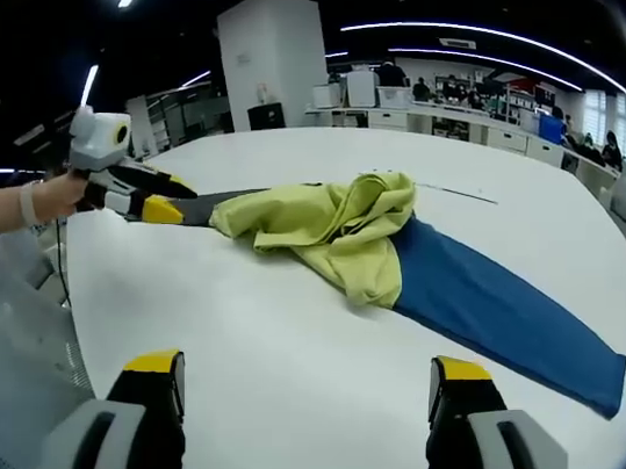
What's the camera depth reading for point (x=488, y=148)? In cm, please.
Answer:
around 68.5 centimetres
What's the camera depth reading for the garment near (x=325, y=224)? In cm, please.
Answer:
around 27.8 centimetres
What's the camera depth reading for point (x=391, y=293)? In cm, please.
Answer:
around 20.8 centimetres
What's the camera depth reading for point (x=275, y=308)? In cm, please.
Answer:
around 22.2 centimetres
What's the camera depth reading for point (x=314, y=214)? In cm, please.
Answer:
around 27.9 centimetres
What's the camera depth reading for point (x=202, y=91)? In cm, please.
Answer:
around 442.5 centimetres
